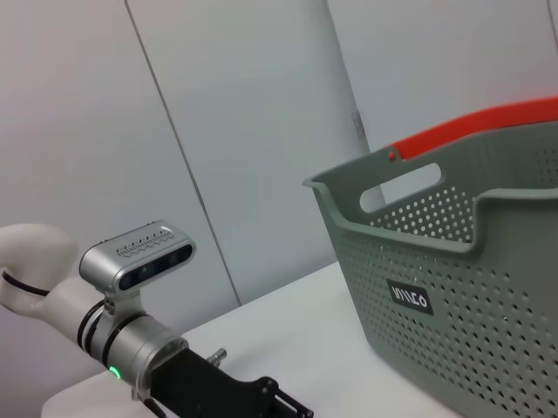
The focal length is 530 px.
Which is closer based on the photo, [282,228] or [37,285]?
[37,285]

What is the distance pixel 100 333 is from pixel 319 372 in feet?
0.748

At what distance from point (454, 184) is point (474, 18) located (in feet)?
0.631

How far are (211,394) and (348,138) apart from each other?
589 millimetres

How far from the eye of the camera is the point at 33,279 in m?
0.534

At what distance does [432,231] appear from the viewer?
0.628m

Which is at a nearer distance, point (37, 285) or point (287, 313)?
point (37, 285)

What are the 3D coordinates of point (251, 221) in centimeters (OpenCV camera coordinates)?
(-5.6, 1.8, 89.7)

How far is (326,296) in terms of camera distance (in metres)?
0.762

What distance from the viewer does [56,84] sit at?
766 millimetres

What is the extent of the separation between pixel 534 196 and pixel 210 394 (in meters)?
0.311

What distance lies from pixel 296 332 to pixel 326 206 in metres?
0.247

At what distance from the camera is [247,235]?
0.897 m

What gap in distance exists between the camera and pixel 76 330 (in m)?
0.497

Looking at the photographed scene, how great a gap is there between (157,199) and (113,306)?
37.8cm

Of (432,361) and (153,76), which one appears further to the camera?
(153,76)

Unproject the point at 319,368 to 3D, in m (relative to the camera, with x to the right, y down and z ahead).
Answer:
(0.038, 0.171, 0.573)

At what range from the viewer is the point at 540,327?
0.979 feet

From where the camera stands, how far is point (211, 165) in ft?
2.824

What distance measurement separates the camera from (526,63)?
576mm

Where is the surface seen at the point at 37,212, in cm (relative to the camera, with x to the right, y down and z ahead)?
(-36.1, 0.3, 77.9)
